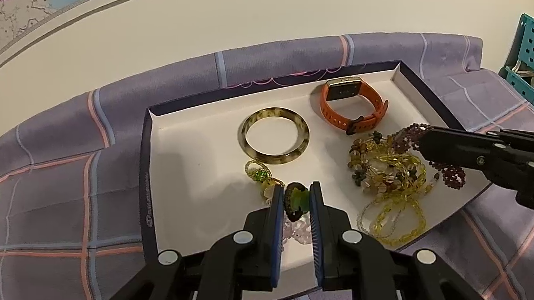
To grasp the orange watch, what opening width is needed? 2.7 inches
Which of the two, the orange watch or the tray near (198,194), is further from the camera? the orange watch
